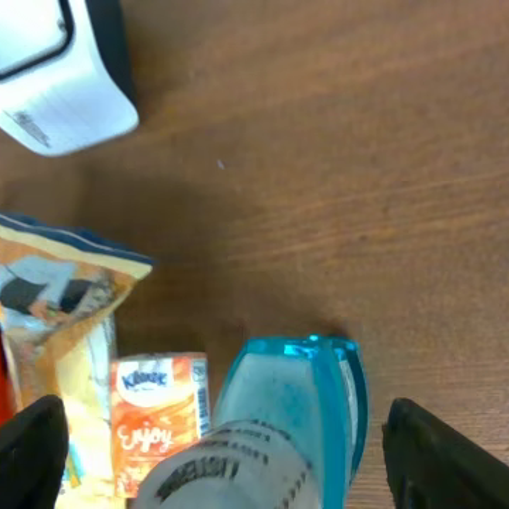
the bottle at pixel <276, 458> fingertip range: 1.3 cm
